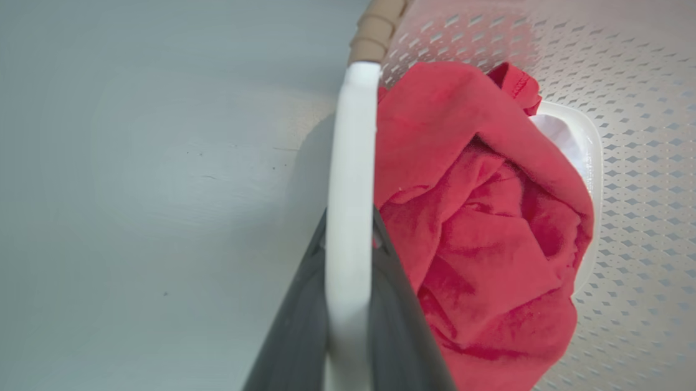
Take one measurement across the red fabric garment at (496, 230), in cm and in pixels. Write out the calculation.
Actual span ~ 16.0 cm
Opposite edges: (422, 63), (554, 362)
Span in pixels = sqrt((554 - 422)**2 + (362 - 63)**2) = 327 px
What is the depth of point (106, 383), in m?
0.21
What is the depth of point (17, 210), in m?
0.19
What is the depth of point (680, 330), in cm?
21.1
